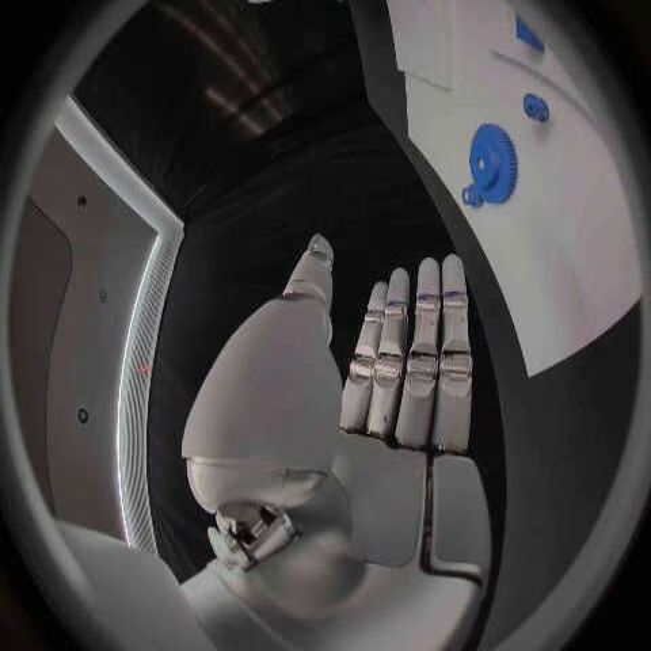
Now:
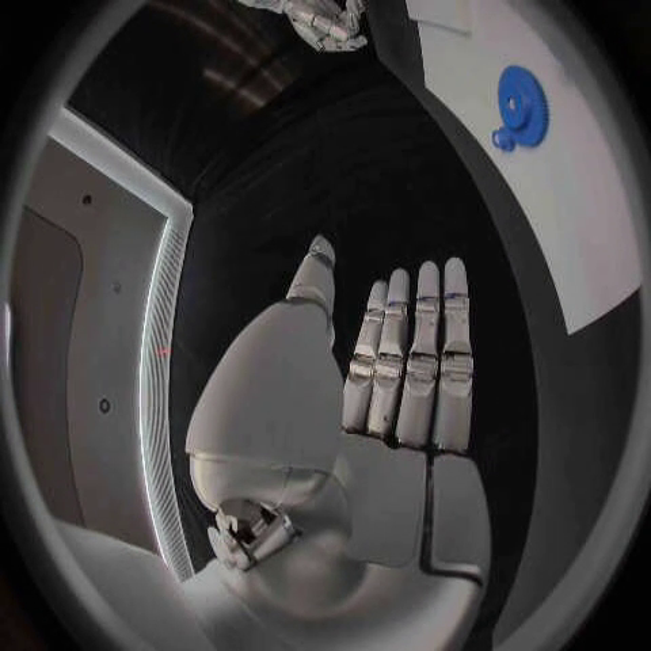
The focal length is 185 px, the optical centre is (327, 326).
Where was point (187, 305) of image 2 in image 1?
[172, 324]
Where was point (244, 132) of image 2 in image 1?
[240, 157]
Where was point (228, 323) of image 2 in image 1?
[211, 347]
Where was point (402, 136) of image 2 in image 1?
[388, 176]
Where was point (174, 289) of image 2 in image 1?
[159, 306]
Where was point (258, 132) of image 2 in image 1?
[253, 159]
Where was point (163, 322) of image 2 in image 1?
[146, 338]
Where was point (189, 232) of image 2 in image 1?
[178, 251]
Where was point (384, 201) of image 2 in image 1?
[368, 239]
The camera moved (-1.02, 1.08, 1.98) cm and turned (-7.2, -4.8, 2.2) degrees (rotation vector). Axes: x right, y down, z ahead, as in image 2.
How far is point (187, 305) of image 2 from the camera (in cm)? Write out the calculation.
In image 1: (172, 324)
Lens distortion: too large to triangulate
Depth by eye ≈ 106.4 cm
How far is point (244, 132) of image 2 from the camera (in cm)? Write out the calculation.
In image 1: (240, 157)
Lens distortion: too large to triangulate
Depth by eye ≈ 103.7 cm
